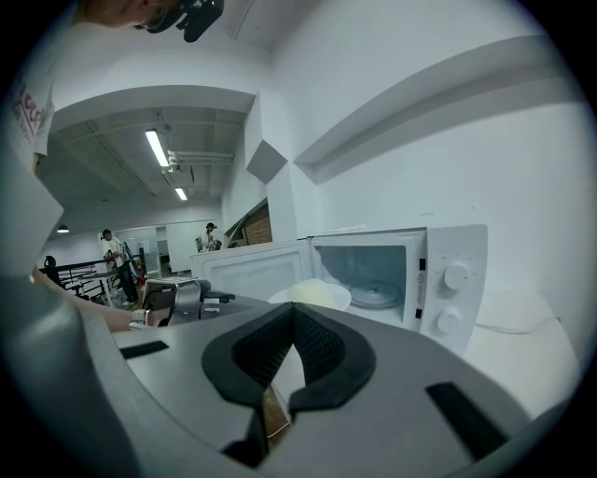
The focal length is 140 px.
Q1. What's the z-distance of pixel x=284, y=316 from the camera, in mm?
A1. 94mm

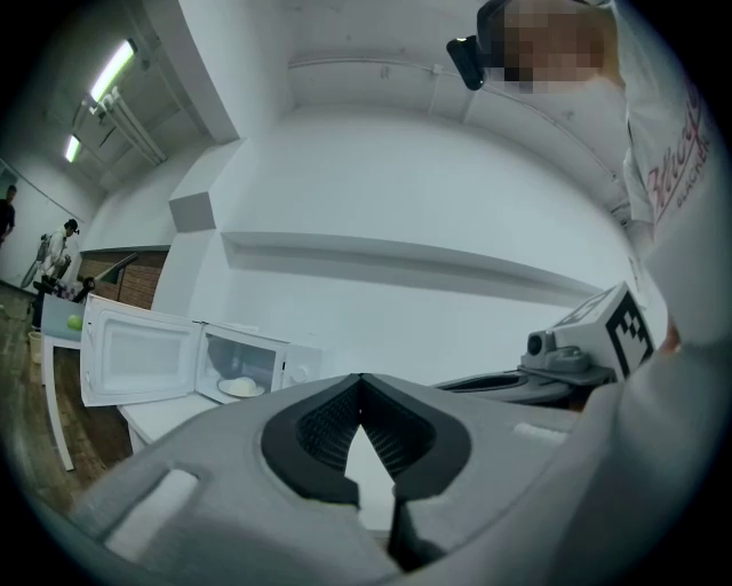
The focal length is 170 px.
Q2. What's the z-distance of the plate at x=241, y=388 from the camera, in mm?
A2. 436mm

